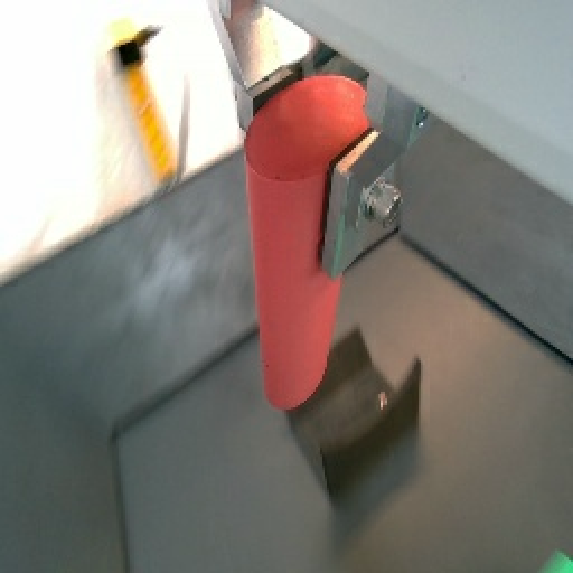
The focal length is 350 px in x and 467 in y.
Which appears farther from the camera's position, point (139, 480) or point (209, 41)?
point (209, 41)

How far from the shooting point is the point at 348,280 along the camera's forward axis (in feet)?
1.82

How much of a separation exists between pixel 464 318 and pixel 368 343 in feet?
0.42

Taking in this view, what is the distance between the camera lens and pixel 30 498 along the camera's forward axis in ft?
1.14

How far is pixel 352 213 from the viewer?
12.0 centimetres

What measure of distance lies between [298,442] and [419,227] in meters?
0.33

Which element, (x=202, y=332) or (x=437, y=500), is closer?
(x=437, y=500)

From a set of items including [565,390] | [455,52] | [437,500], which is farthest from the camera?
[565,390]

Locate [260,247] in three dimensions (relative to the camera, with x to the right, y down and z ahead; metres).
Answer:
(-0.008, -0.013, 0.146)

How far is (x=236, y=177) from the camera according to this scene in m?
0.56

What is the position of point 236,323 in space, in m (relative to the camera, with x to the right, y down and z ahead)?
(-0.065, 0.038, 0.522)

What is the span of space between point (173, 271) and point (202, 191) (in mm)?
105

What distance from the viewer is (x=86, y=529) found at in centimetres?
36.0

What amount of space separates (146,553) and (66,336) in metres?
0.24

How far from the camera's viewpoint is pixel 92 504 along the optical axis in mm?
383

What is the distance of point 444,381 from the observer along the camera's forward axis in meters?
0.41

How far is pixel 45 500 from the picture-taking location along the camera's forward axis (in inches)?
13.98

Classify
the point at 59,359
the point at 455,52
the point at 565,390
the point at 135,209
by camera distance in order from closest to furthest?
the point at 455,52 → the point at 565,390 → the point at 59,359 → the point at 135,209

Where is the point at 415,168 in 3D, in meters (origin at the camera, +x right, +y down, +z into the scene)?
(0.229, -0.152, 0.590)

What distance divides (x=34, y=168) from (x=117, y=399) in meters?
0.29

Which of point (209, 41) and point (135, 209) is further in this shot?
point (209, 41)

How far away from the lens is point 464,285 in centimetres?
49.4

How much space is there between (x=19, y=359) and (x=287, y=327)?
0.44 meters
